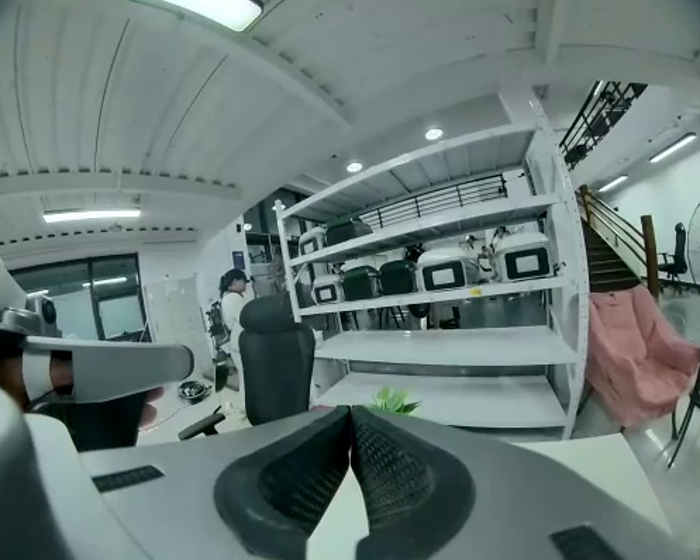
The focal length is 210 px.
<question>which one closer to camera, the point at <182, 190> or the point at <348, 320>?</question>
<answer>The point at <182, 190></answer>
<question>What's the depth to the point at <352, 106>? A rough figure will do.</question>
<answer>Approx. 1.9 metres</answer>
<question>camera to the point at <461, 228> longer than camera to the point at <279, 276>? (Y/N)</question>
<answer>N</answer>
